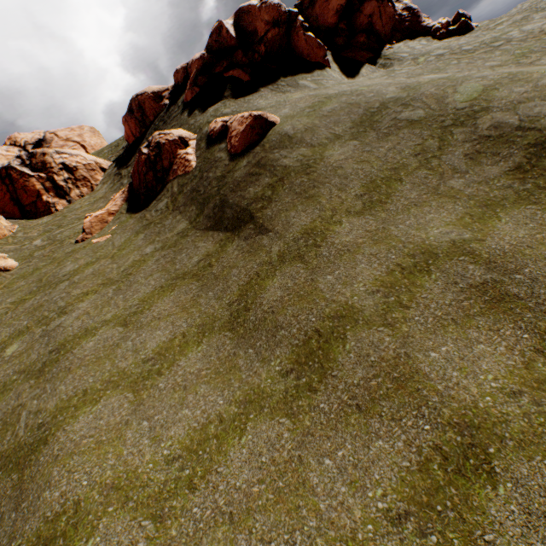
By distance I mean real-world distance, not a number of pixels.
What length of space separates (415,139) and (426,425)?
10835mm

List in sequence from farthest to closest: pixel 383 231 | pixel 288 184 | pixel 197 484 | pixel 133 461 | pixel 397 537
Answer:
pixel 288 184, pixel 383 231, pixel 133 461, pixel 197 484, pixel 397 537

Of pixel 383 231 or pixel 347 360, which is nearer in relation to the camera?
pixel 347 360

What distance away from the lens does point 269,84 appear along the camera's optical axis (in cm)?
1877

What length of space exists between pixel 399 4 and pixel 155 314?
3501 centimetres

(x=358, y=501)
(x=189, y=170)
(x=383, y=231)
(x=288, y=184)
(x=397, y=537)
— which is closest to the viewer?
(x=397, y=537)

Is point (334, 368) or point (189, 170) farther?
point (189, 170)

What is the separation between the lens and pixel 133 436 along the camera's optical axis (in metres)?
6.36

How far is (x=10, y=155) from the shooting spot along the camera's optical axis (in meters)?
46.3

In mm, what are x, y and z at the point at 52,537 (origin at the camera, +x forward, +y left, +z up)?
(5047, 4077, -4881)

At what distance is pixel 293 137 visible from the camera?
12945 mm

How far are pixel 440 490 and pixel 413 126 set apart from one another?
12627 millimetres

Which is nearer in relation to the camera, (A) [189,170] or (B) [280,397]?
(B) [280,397]

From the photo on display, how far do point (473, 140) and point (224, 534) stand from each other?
1361 cm

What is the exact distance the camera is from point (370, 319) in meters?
6.68

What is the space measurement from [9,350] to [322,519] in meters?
13.0

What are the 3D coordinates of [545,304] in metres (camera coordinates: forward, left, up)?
(5.95, -5.94, -0.70)

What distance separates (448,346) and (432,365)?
62cm

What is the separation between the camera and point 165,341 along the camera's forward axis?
27.8ft

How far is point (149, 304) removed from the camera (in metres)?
10.2

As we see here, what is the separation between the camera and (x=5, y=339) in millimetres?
11539

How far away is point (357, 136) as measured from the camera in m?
12.3

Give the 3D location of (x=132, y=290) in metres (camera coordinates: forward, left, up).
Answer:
(11.34, 5.83, -0.73)
